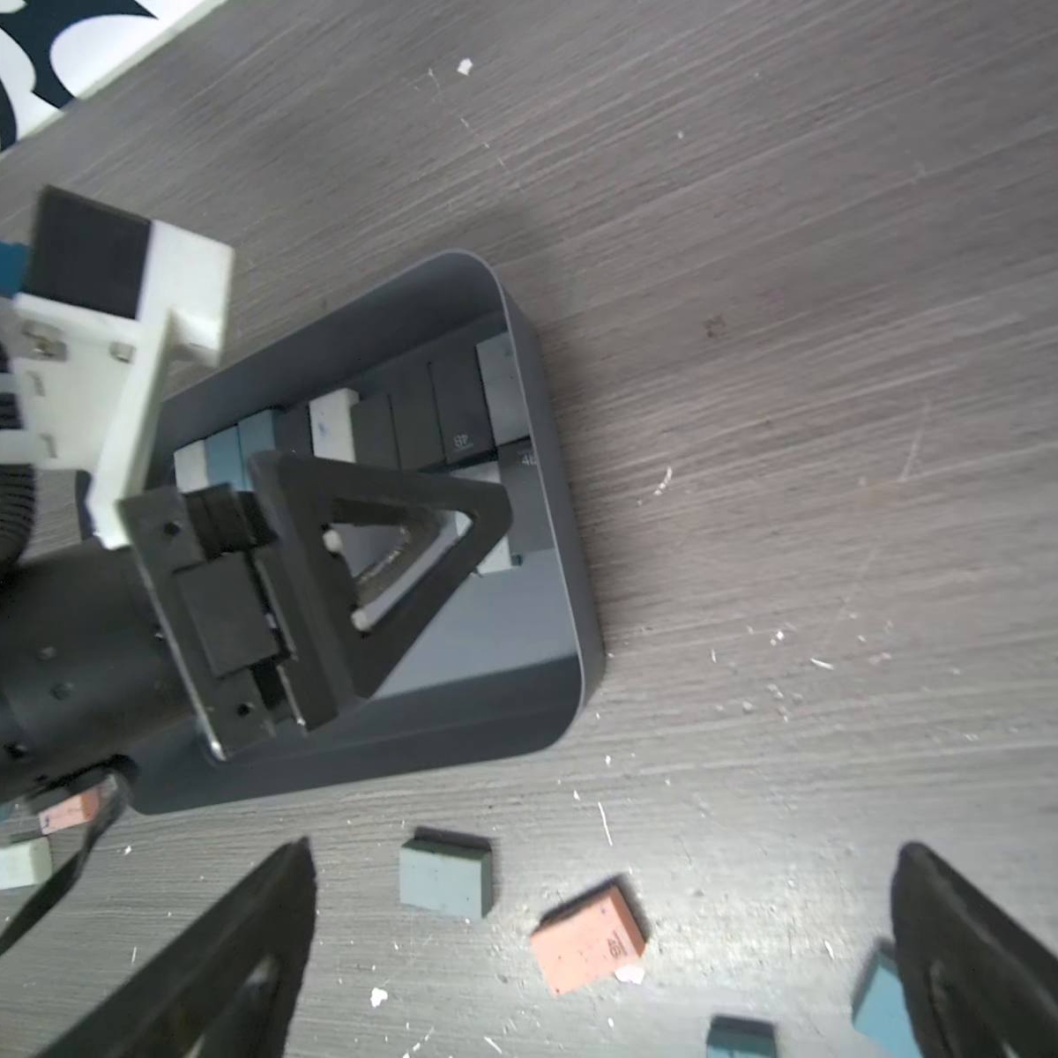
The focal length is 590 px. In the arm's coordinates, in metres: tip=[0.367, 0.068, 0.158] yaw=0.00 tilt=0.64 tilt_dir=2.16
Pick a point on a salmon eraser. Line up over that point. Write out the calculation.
Salmon eraser: at (592, 942)
Where the gripper would land: (764, 694)
Offset right in the image ≈ -0.069 m
Offset up in the image ≈ -0.099 m
Image right, in the arm's axes = (cos(yaw), sin(yaw)) = (cos(0.00), sin(0.00)) = (1.000, 0.000)
Image up, in the arm's axes = (-sin(yaw), cos(yaw)) = (0.000, 1.000)
Move = offset right × image right + offset up × image up = -0.069 × (1.000, 0.000) + (-0.099) × (0.000, 1.000) = (-0.069, -0.099) m
Goal = tip + move = (0.367, 0.068) + (-0.069, -0.099) = (0.298, -0.031) m
Distance to move = √((-0.069)² + (-0.099)²) = 0.121 m
Already lined up (within 0.02 m)? 0.121 ≥ 0.02, so no
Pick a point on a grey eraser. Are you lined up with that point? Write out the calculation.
Grey eraser: at (445, 872)
Where the gripper would land: (764, 694)
Offset right in the image ≈ -0.143 m
Offset up in the image ≈ -0.086 m
Image right, in the arm's axes = (cos(yaw), sin(yaw)) = (cos(0.00), sin(0.00)) = (1.000, 0.000)
Image up, in the arm's axes = (-sin(yaw), cos(yaw)) = (0.000, 1.000)
Move = offset right × image right + offset up × image up = -0.143 × (1.000, 0.000) + (-0.086) × (0.000, 1.000) = (-0.143, -0.086) m
Goal = tip + move = (0.367, 0.068) + (-0.143, -0.086) = (0.224, -0.018) m
Distance to move = √((-0.143)² + (-0.086)²) = 0.167 m
Lined up (within 0.02 m)? 0.167 ≥ 0.02, so no
